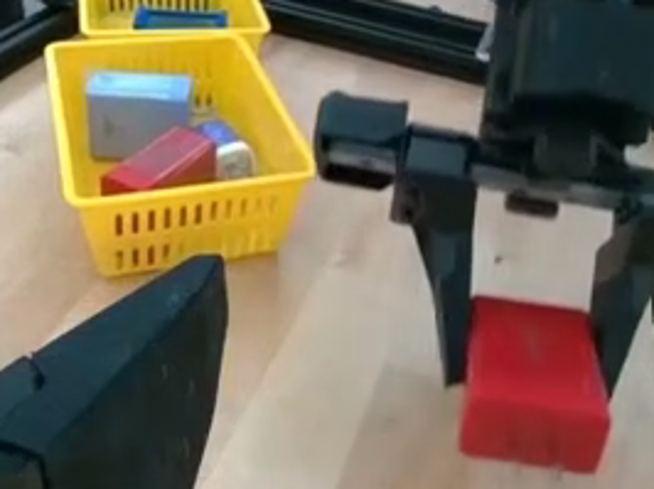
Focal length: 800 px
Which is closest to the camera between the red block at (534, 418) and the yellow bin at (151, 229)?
red block
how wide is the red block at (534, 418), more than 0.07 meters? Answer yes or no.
No.
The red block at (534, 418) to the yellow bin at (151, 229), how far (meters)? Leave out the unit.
0.192
